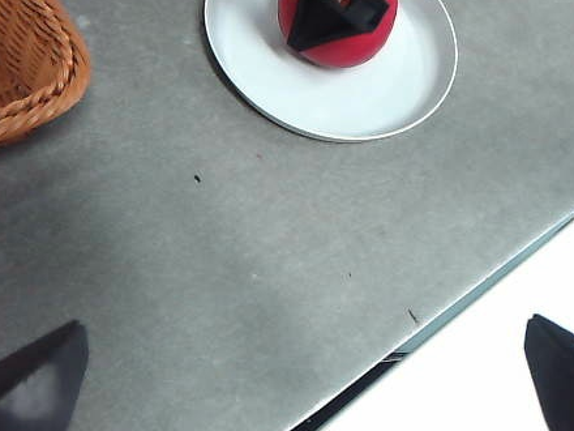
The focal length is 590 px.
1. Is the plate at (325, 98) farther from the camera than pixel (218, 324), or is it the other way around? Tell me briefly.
The farther one is the plate at (325, 98).
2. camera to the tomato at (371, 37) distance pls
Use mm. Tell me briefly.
Approximately 382 mm.
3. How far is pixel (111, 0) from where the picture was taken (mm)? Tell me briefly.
Somewhere near 410 mm.
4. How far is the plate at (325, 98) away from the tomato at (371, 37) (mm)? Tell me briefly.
Approximately 52 mm.
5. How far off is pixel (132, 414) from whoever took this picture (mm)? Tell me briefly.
Somewhere near 315 mm.
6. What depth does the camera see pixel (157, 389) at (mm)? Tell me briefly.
Its depth is about 321 mm.
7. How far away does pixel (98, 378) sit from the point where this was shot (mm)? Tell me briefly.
318 mm from the camera.
